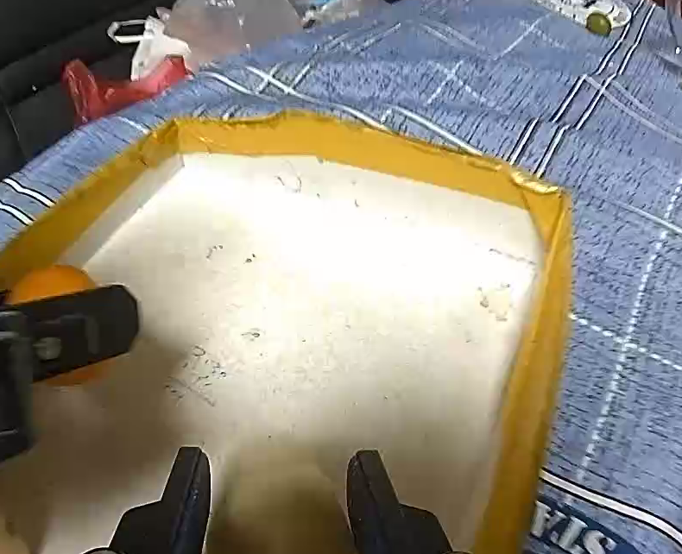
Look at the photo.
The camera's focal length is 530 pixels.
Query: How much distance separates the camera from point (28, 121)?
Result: ~73.9 centimeters.
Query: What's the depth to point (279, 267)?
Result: ~21.5 centimeters.
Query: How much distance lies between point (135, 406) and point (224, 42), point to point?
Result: ~58.0 centimeters.
